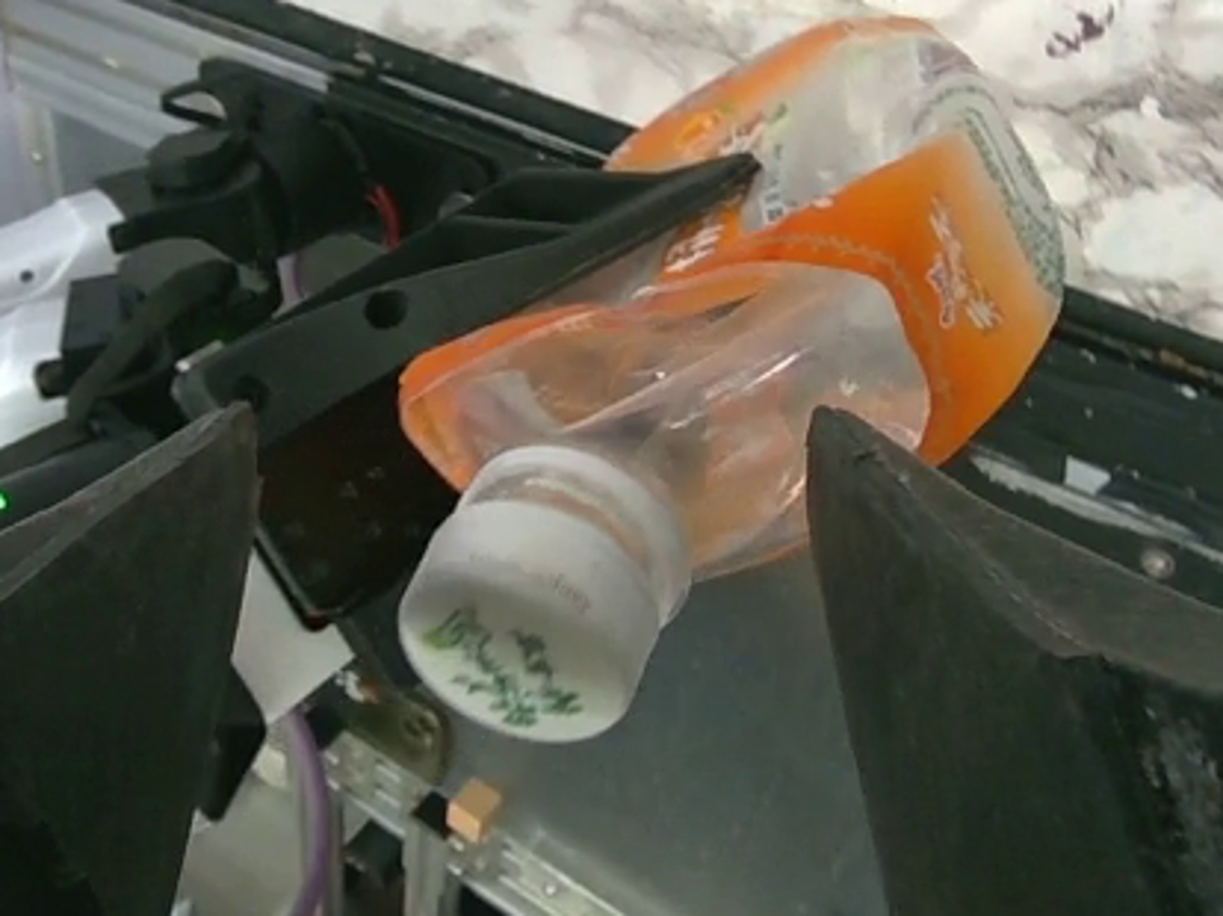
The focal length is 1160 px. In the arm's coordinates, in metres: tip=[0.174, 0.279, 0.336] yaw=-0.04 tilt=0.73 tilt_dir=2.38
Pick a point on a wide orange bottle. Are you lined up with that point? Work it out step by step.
Wide orange bottle: pixel (618, 426)
Spot straight below the gripper: (527, 437)
Gap right in the image ≈ 0.003 m
Gap up in the image ≈ -0.006 m
Image right, in the arm's axes = (cos(yaw), sin(yaw)) = (cos(-0.04), sin(-0.04)) = (0.999, -0.040)
Image up, in the arm's axes = (-sin(yaw), cos(yaw)) = (0.040, 0.999)
Move = gap right * image right + gap up * image up = 0.003 * (0.999, -0.040) + (-0.006) * (0.040, 0.999) = (0.003, -0.006) m
Target = tip + move = (0.174, 0.279) + (0.003, -0.006) = (0.177, 0.273) m
Distance to move = sqrt(0.003^2 + (-0.006)^2) = 0.007 m
Lined up (within 0.02 m)? 0.007 < 0.02, so yes
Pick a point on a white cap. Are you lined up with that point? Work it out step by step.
White cap: pixel (536, 619)
Spot straight below the gripper: (527, 437)
Gap right in the image ≈ 0.015 m
Gap up in the image ≈ -0.008 m
Image right, in the arm's axes = (cos(yaw), sin(yaw)) = (cos(-0.04), sin(-0.04)) = (0.999, -0.040)
Image up, in the arm's axes = (-sin(yaw), cos(yaw)) = (0.040, 0.999)
Move = gap right * image right + gap up * image up = 0.015 * (0.999, -0.040) + (-0.008) * (0.040, 0.999) = (0.015, -0.009) m
Target = tip + move = (0.174, 0.279) + (0.015, -0.009) = (0.189, 0.270) m
Distance to move = sqrt(0.015^2 + (-0.009)^2) = 0.017 m
Lined up (within 0.02 m)? 0.017 < 0.02, so yes
